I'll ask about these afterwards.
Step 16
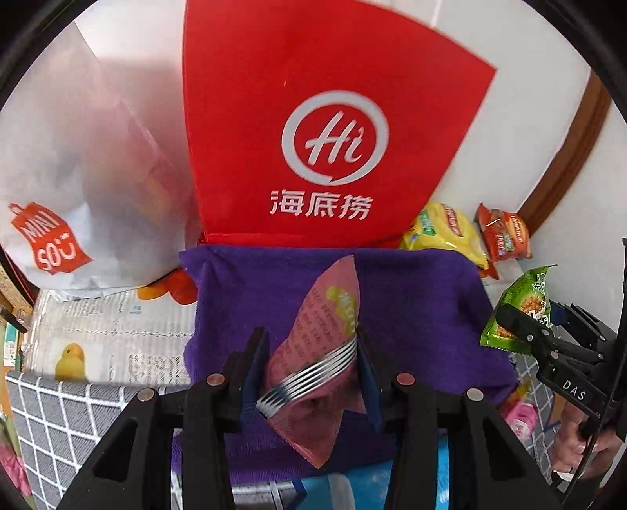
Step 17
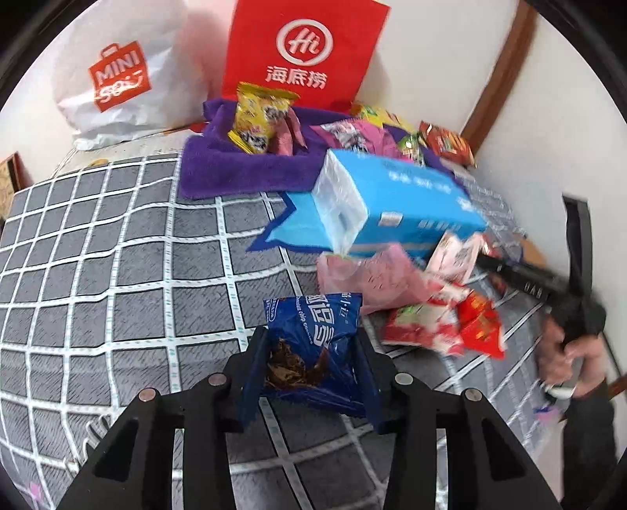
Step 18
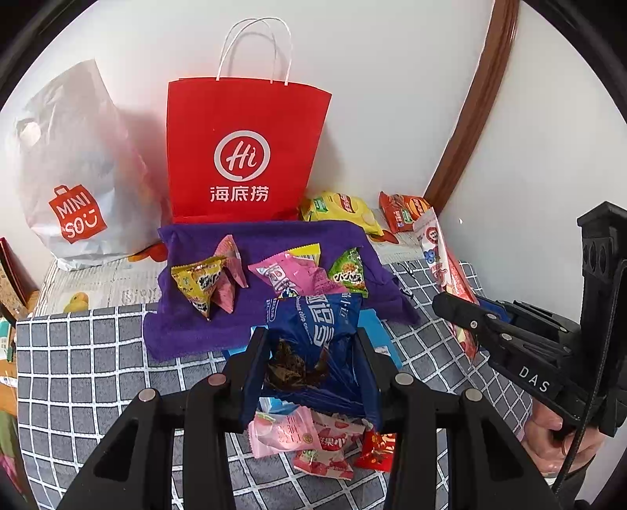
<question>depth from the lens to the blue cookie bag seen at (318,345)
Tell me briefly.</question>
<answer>Somewhere near 10.3 centimeters.</answer>
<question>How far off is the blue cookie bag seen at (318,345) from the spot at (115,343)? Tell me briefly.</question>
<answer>Close to 28.1 centimeters.</answer>
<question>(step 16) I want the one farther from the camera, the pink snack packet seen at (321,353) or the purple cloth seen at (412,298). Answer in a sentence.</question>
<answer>The purple cloth is farther.</answer>
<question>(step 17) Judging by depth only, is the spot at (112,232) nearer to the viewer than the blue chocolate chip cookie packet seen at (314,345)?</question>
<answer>no</answer>
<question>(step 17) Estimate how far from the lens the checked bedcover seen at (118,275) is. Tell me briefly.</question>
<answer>About 12.8 centimeters.</answer>
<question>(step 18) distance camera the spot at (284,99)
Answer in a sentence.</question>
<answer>That's 26.7 centimeters.</answer>
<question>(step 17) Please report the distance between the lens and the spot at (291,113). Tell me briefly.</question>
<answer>Maybe 24.3 centimeters.</answer>
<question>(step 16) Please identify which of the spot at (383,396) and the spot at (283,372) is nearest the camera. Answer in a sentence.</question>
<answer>That would be the spot at (383,396).</answer>
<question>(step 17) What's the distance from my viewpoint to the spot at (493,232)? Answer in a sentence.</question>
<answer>The spot at (493,232) sits about 30.1 centimeters away.</answer>
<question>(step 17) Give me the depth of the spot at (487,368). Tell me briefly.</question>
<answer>14.6 centimeters.</answer>
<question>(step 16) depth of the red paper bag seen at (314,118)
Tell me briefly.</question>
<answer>14.6 centimeters or so.</answer>
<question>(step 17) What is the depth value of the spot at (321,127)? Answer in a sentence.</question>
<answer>I'd estimate 25.3 centimeters.</answer>
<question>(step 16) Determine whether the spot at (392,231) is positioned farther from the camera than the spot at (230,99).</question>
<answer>yes</answer>
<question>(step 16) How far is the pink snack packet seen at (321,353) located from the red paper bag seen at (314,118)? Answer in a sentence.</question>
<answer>My estimate is 15.1 centimeters.</answer>
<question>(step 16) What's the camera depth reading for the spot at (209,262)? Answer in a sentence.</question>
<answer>The depth is 22.0 centimeters.</answer>
